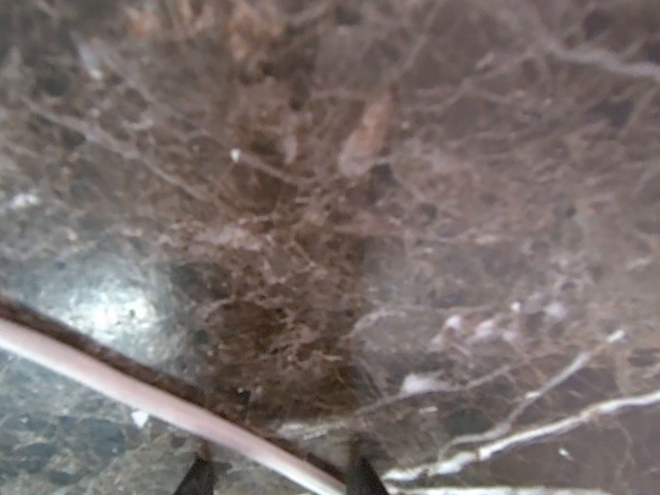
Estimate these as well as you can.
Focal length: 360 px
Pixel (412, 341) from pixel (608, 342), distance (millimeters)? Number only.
48
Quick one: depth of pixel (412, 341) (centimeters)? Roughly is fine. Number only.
8
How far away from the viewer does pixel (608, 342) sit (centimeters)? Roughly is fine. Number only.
9
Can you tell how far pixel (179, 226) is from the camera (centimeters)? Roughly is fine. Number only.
6
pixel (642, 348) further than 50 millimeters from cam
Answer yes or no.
Yes.
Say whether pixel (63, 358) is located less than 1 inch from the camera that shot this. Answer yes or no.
No.
